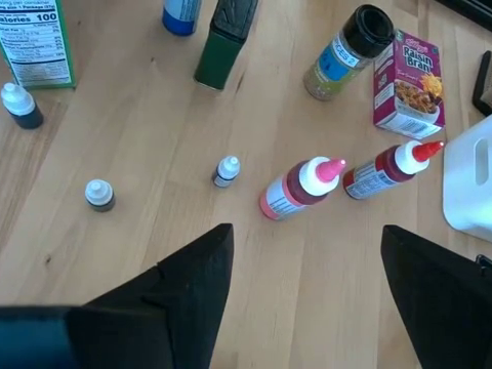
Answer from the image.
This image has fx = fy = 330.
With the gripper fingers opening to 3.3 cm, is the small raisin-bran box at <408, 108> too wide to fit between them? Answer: Yes
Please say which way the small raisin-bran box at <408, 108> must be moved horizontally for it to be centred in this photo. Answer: left
